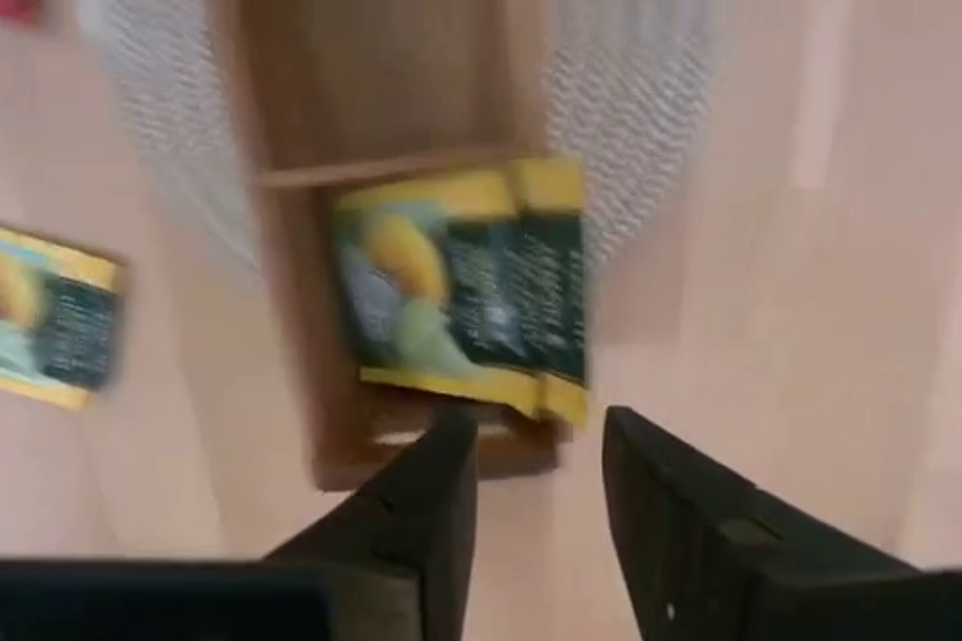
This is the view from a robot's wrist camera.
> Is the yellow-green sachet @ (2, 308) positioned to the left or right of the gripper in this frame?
Left.
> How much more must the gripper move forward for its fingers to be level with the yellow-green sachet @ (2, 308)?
5 in.
